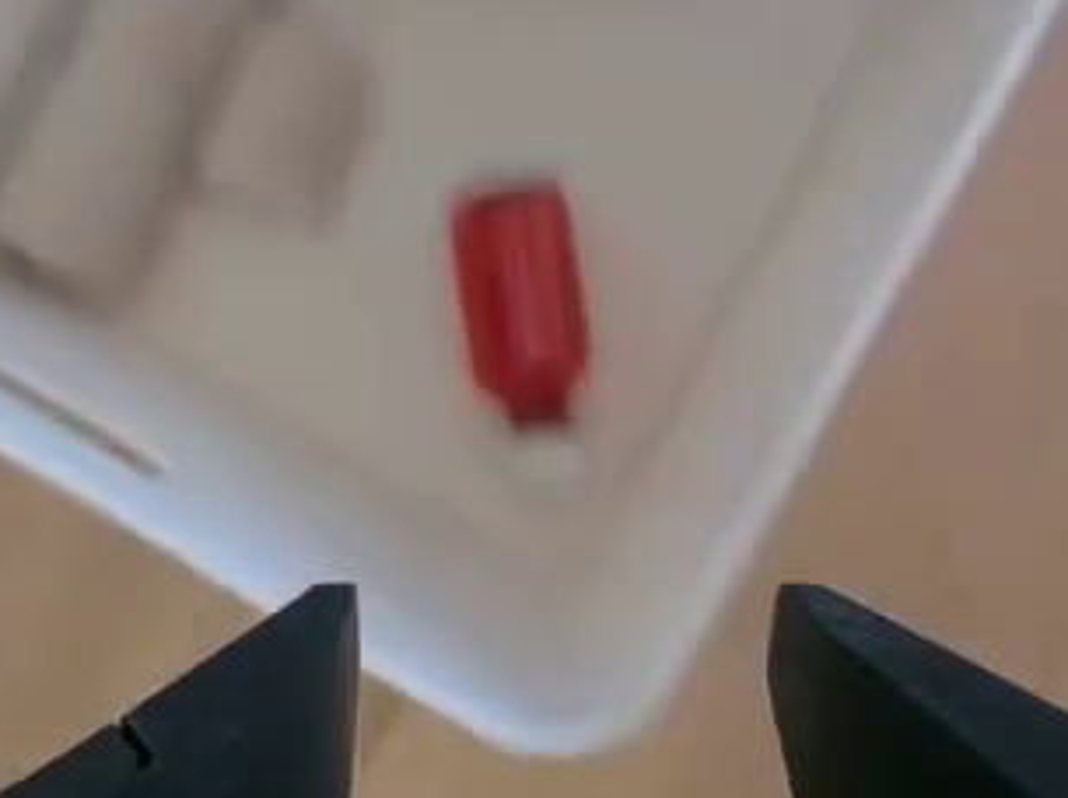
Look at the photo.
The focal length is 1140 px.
The maximum extent of the red tube is roughly 85 mm.
Edge to edge, the red tube spans 41 mm.
From the lens, the beige roll is about 388 mm away.
The actual distance between the red tube at pixel column 519, row 302 and the beige roll at pixel column 131, row 106 is close to 149 mm.
The scene depth at the red tube is 386 mm.
